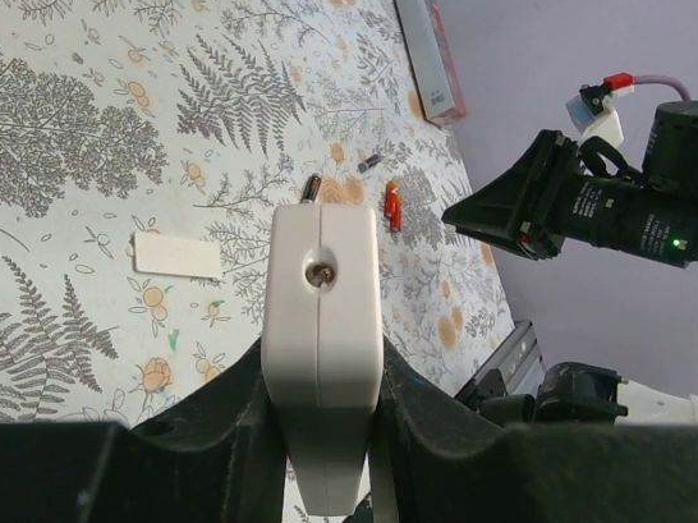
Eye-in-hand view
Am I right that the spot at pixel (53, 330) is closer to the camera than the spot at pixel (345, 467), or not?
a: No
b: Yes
a: No
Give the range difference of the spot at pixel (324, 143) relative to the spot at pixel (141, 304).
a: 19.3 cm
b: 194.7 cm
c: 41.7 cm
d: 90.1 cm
a: 19.3 cm
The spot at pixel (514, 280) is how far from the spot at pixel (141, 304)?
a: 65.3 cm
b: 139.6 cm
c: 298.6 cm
a: 65.3 cm
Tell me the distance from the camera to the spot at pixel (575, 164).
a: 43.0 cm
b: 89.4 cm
a: 43.0 cm
